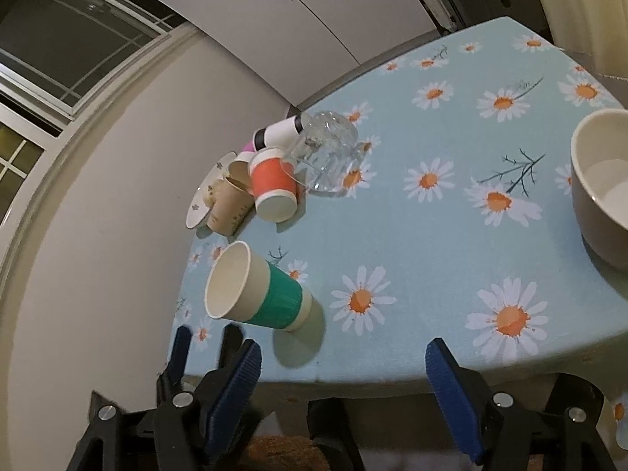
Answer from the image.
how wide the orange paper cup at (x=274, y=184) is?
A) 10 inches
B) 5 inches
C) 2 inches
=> C)
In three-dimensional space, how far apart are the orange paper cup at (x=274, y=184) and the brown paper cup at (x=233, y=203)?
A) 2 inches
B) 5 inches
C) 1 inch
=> B)
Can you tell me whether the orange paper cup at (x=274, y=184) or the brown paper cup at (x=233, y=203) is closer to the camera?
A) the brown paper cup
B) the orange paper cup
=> B)
